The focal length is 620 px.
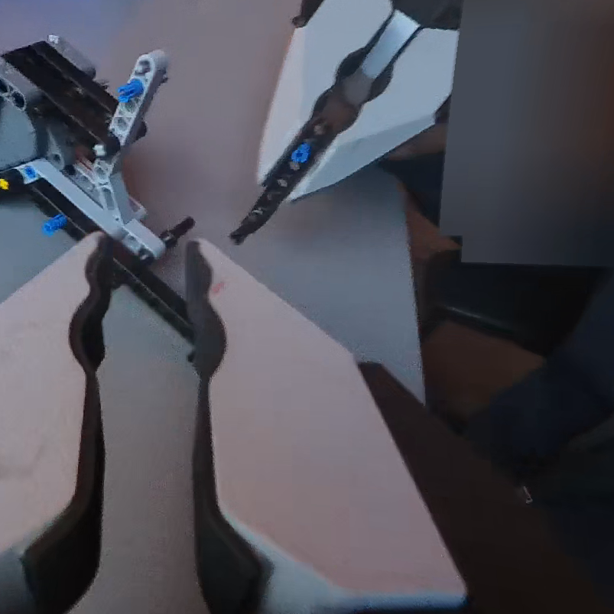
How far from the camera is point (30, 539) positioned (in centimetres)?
6.3

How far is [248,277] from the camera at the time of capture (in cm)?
11.6

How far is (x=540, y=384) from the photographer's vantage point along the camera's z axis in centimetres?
33.6

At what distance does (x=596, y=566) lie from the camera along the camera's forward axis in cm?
25.6

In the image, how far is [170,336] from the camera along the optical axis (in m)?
0.230

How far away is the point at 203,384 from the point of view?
108 mm
